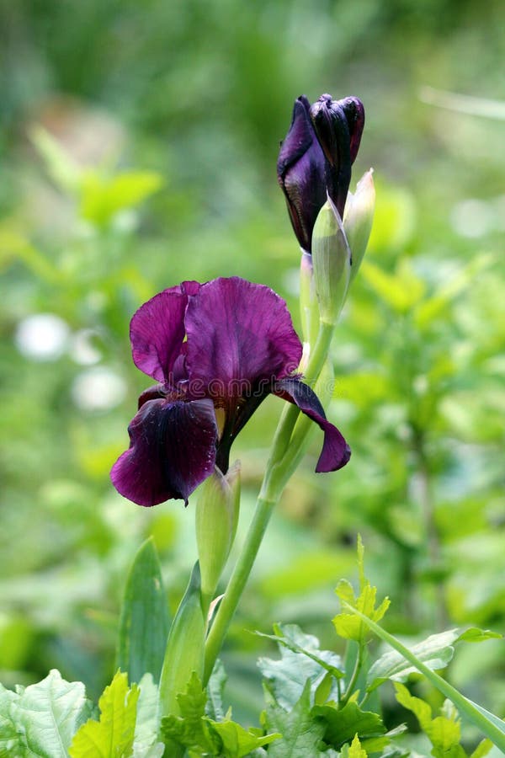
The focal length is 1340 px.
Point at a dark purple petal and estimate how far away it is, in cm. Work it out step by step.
Position in the image: (302, 173)
Edges: (300, 97), (307, 250)
Apparent span = sqrt((307 - 300)**2 + (250 - 97)**2) = 153 px
True span ~ 6.1 cm
Distance from the camera = focal length * true span / apparent span = 1340 * 6.1 / 153 = 53.4 cm
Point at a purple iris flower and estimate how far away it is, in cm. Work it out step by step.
Position in the image: (209, 385)
Edges: (140, 504), (268, 287)
Apparent span = sqrt((268 - 140)**2 + (504 - 287)**2) = 252 px
True span ~ 9.6 cm
Distance from the camera = focal length * true span / apparent span = 1340 * 9.6 / 252 = 51.0 cm
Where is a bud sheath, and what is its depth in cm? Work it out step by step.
Position in the image: (331, 263)
Edges: (329, 199), (332, 323)
Apparent span = sqrt((332 - 329)**2 + (323 - 199)**2) = 124 px
True span ~ 4.8 cm
Distance from the camera = focal length * true span / apparent span = 1340 * 4.8 / 124 = 51.9 cm
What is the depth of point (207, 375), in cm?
51.3
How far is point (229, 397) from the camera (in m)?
0.52
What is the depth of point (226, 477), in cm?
52.3
